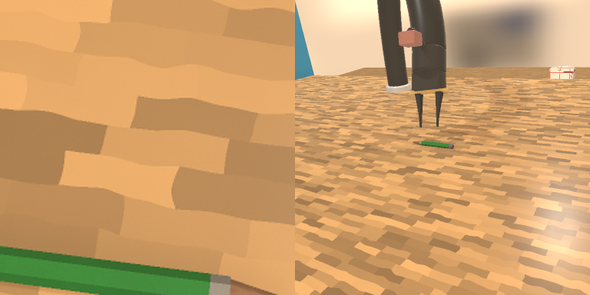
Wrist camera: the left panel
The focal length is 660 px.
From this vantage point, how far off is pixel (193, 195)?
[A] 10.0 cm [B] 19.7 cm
[B] 19.7 cm
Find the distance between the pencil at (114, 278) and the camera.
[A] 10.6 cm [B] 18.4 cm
[B] 18.4 cm
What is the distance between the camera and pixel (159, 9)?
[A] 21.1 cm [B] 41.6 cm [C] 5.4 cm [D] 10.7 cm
[A] 21.1 cm
